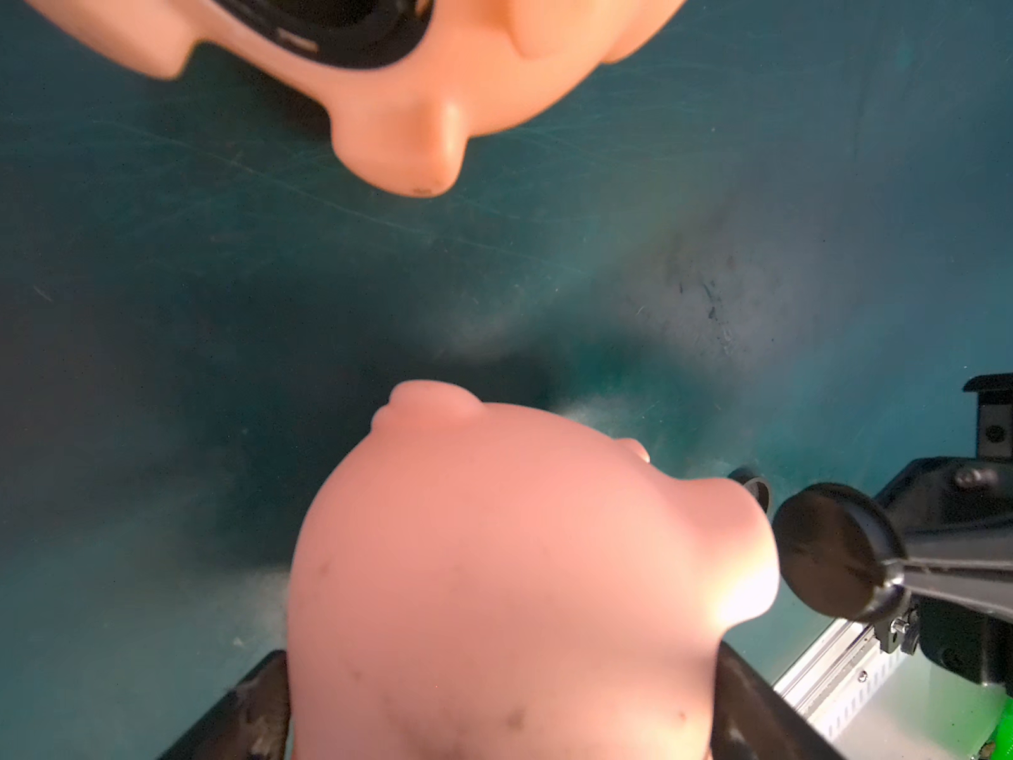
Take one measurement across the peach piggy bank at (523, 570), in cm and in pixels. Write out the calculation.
True span: about 9.6 cm
Endpoints: (292, 570), (777, 570)
Apparent span = 777 - 292 = 485 px
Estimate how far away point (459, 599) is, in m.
0.071
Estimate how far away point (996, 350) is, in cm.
33.0
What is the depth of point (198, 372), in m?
0.114
